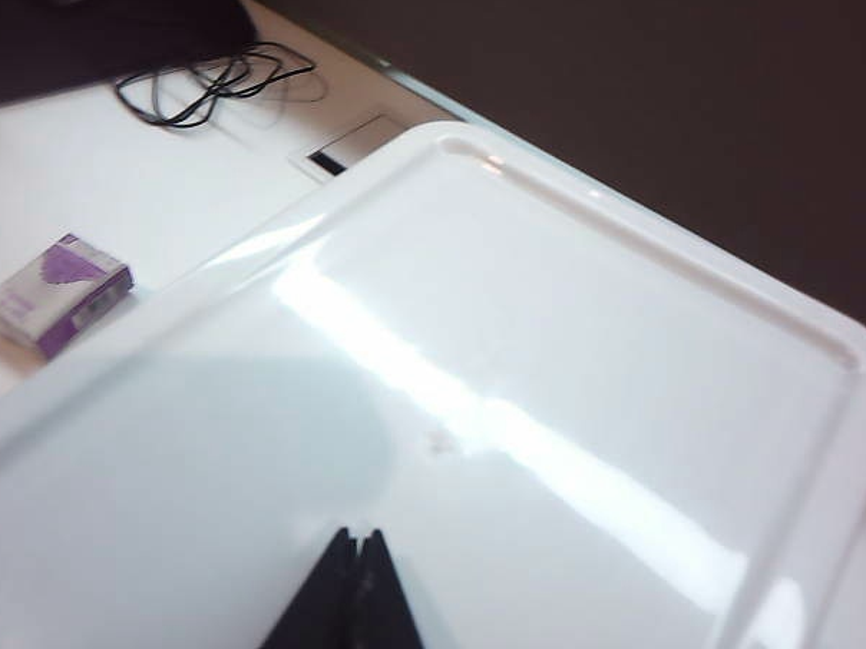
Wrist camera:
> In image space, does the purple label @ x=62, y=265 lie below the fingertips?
No.
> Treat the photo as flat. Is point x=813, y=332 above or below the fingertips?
In the photo, point x=813, y=332 is above the fingertips.
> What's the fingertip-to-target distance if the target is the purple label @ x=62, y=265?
Around 393 mm, I'd say.
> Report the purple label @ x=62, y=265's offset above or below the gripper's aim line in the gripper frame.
Shift 116 mm down.
